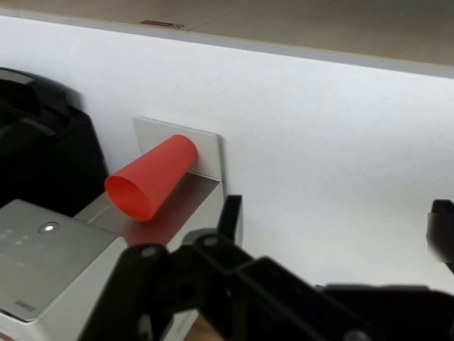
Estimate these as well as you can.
<question>check: width of the red cup < 5 centimeters? Return JSON.</question>
<answer>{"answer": false}</answer>
<question>So how long's the red cup, in cm? Return JSON.</question>
<answer>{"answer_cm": 16}</answer>
